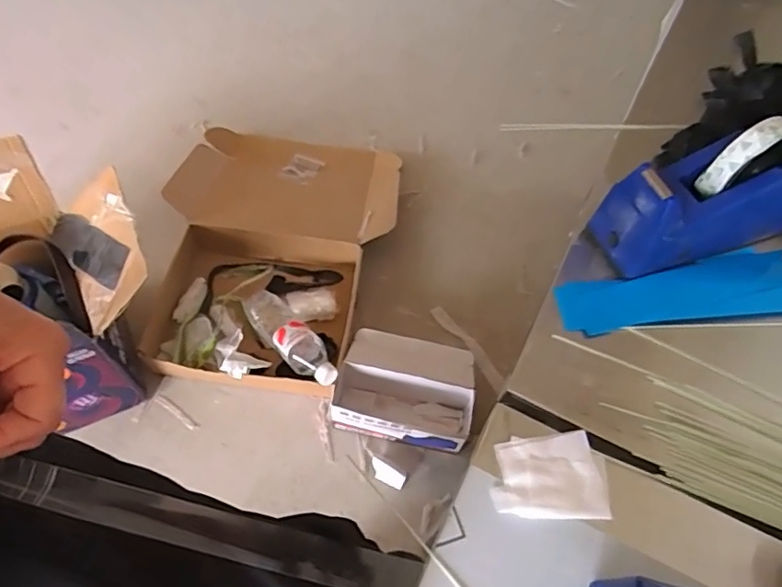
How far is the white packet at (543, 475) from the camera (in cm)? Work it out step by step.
Edge pixels: (489, 490), (608, 490)
True size ~ 8.9 cm
Size in the image = 608 - 489 = 119 px
Focal length ~ 530 px
Depth = focal length * true size / size in the image = 530 * 8.9 / 119 = 39.6 cm
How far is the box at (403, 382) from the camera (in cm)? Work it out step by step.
Edge pixels: (339, 374), (473, 405)
True size ~ 22.4 cm
Size in the image = sqrt((473 - 339)**2 + (405 - 374)**2) = 138 px
Depth = focal length * true size / size in the image = 530 * 22.4 / 138 = 86.0 cm
